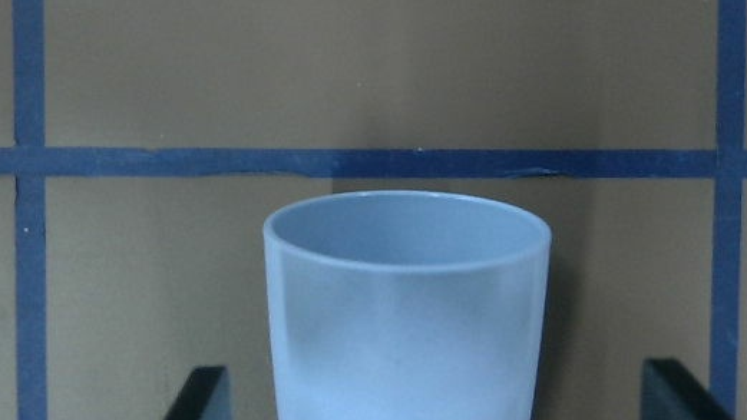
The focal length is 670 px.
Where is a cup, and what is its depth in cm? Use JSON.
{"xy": [405, 293], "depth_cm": 15.3}
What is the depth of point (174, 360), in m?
0.225
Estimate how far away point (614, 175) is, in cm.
22.7
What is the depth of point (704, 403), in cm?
12.2
